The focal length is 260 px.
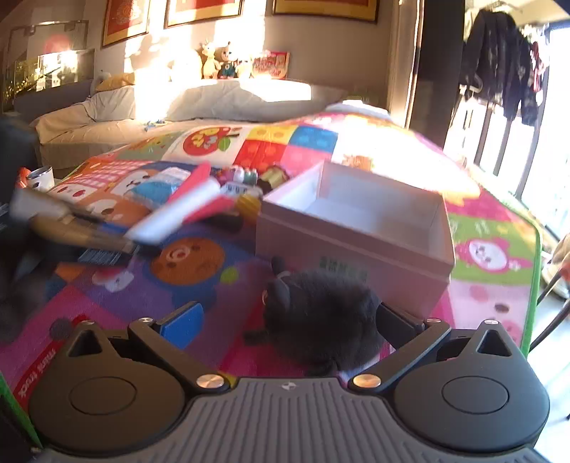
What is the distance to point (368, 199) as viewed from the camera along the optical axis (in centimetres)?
39.6

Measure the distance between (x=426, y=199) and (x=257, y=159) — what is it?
1.114ft

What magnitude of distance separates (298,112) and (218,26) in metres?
0.93

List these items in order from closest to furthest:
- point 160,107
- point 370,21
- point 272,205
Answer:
point 272,205 < point 370,21 < point 160,107

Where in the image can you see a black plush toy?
[320,313]

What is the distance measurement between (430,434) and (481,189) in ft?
2.05

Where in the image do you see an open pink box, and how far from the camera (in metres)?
(356,242), 0.223 metres

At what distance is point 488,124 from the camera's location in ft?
8.74

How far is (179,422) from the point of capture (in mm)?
42

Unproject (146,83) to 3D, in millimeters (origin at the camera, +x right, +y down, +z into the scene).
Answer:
(-1054, -1169, 1504)

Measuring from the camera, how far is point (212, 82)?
1389 millimetres

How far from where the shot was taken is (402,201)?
37.4 centimetres

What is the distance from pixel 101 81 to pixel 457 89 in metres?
2.71

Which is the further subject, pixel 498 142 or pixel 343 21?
pixel 498 142

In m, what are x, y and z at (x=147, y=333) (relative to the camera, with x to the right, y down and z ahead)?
(-0.047, 0.031, 0.076)

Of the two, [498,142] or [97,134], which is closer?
[97,134]

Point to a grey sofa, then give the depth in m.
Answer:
(221, 99), 1.392 m

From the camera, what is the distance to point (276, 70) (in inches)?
55.71

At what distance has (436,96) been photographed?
1108mm

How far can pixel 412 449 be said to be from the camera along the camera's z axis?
33 millimetres
